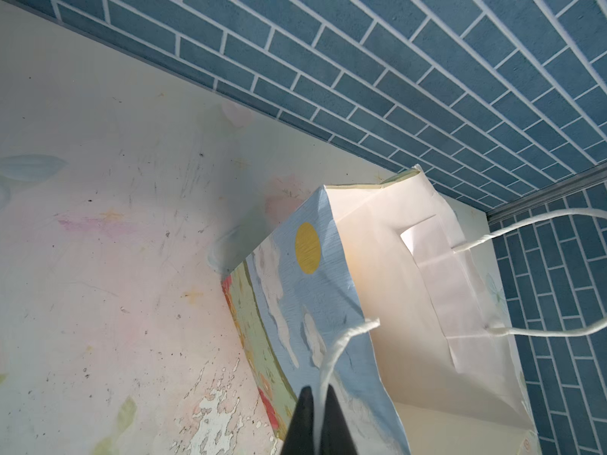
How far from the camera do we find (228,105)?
0.482 meters

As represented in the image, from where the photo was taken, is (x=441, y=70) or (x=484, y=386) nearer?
(x=484, y=386)

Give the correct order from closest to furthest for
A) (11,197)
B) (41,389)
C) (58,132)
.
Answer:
(41,389)
(11,197)
(58,132)

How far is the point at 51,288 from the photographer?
291mm

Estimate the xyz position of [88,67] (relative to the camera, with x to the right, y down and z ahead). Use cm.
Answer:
(-30.5, -21.2, 40.0)

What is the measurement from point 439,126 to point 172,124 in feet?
1.666

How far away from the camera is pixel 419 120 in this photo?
53.1 cm

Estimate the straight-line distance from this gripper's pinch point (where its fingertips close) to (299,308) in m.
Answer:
0.068

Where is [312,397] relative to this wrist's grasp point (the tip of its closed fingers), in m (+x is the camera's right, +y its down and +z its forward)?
(-0.001, -0.005, -0.008)

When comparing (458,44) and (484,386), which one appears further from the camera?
(458,44)

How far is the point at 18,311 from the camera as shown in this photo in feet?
0.899

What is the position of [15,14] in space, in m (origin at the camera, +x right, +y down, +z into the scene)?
(-0.375, -0.260, 0.381)

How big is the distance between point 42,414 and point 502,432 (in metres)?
0.410

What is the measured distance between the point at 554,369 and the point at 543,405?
9.6 cm

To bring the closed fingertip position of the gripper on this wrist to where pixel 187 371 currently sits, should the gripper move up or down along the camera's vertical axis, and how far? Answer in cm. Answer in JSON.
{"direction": "down", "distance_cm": 11.0}

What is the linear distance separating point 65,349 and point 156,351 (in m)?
0.086

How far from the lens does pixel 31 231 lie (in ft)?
0.995

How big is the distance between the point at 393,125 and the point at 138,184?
47.3 cm

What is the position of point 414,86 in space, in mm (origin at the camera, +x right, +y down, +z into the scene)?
(200, -233, 467)

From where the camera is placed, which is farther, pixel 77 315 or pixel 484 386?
pixel 77 315

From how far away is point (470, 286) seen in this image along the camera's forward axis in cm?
18.6

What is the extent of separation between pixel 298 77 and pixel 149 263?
1.204 feet

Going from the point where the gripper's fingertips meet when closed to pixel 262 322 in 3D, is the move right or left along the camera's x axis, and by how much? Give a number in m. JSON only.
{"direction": "left", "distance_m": 0.042}

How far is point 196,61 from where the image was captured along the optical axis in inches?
17.89

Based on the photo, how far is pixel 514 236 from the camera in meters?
0.772

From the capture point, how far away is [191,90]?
460 millimetres

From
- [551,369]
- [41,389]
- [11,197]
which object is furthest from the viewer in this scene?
[551,369]
